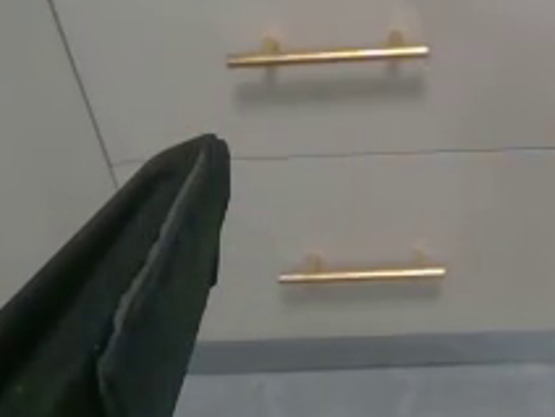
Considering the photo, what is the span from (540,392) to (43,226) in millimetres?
518

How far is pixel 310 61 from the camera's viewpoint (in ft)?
2.265

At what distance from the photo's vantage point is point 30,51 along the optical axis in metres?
0.733

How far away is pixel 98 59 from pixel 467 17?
294 millimetres

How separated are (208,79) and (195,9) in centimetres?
6.5

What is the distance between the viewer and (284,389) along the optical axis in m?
0.960

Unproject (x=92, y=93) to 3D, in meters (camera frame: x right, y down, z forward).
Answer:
(-0.144, -0.095, 0.752)

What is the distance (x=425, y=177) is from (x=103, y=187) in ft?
0.948

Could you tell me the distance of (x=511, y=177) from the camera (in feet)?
2.470

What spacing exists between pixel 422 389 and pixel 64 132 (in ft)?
1.435

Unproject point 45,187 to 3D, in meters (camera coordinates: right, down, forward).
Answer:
(-0.198, -0.020, 0.837)

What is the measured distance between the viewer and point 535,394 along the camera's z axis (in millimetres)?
877

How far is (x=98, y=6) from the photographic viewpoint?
0.696 metres

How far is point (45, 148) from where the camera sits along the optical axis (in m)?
0.801

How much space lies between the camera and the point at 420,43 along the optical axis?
0.676 meters

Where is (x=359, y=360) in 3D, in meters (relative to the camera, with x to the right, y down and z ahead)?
(0.093, 0.168, 0.963)

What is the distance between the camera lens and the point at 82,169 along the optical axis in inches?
32.04

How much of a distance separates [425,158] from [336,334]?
264 mm
